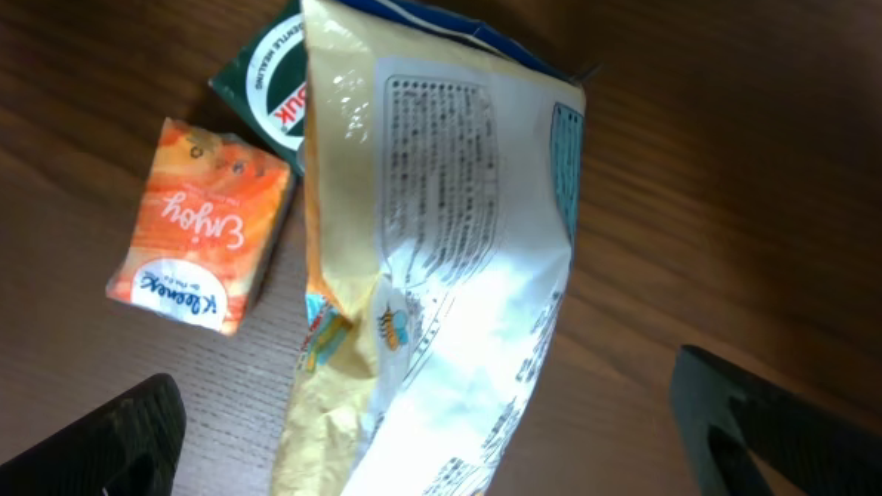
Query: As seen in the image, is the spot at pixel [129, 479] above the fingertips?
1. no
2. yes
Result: 1.
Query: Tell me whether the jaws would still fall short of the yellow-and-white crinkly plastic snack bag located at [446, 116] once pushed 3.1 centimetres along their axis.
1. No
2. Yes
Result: 2.
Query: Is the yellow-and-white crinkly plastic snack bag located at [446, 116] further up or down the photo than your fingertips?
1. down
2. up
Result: 2.
